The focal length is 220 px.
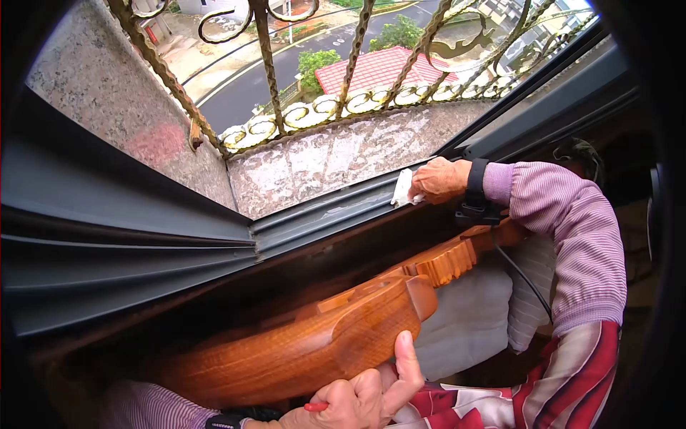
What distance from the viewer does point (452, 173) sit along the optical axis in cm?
26.7

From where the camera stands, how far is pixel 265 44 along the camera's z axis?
177mm

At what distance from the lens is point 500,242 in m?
0.252

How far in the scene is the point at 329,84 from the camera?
5.883 m

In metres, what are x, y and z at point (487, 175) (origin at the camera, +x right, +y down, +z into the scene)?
(0.196, -0.056, 0.220)

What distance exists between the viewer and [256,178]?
16.50 inches

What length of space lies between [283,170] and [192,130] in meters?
0.211

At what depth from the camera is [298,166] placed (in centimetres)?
43.0

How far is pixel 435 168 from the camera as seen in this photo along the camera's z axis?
30.2 centimetres

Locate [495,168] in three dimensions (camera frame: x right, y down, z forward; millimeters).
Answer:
(206, -64, 213)

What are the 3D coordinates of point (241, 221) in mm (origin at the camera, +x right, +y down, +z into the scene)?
(-157, 1, 364)

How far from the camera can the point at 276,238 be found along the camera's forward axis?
0.383 metres

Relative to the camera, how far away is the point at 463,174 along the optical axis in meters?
0.249
